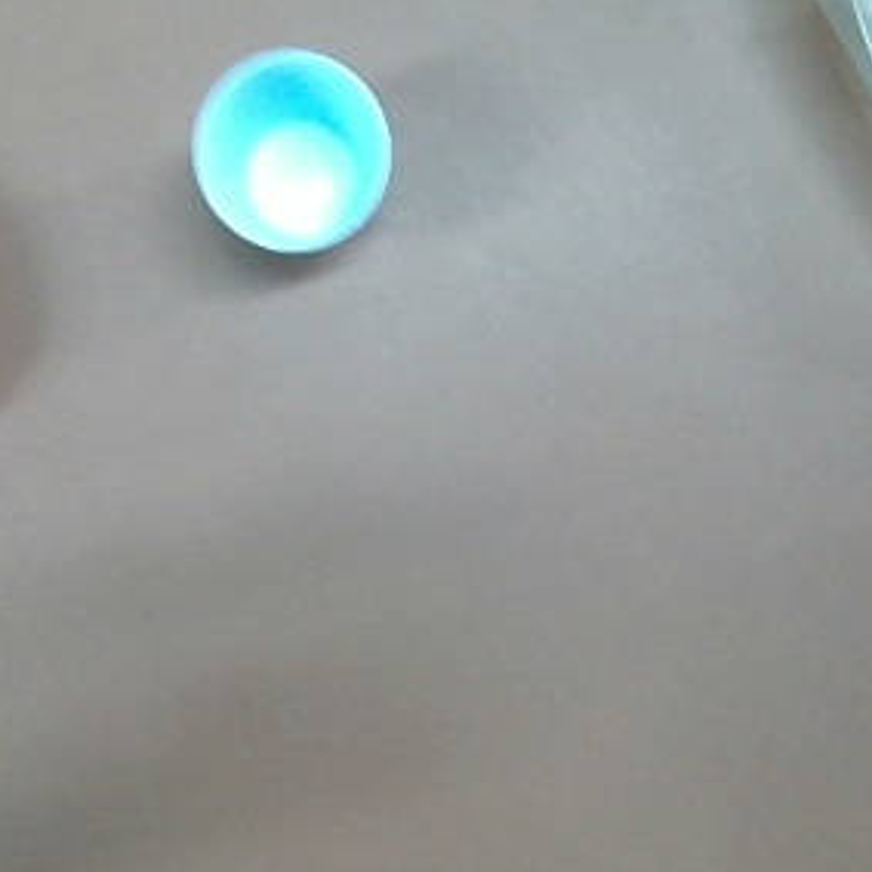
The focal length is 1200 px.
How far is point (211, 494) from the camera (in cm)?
57.9
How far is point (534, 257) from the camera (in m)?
0.553
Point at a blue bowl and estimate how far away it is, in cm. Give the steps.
Position in the image: (288, 146)
Edge pixels: (291, 50), (291, 251)
Size in the image = 251 - 50 = 201 px
True size ≈ 8.5 cm
Distance from the camera = focal length × true size / size in the image = 1200 × 8.5 / 201 = 50.7 cm
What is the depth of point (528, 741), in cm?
59.3
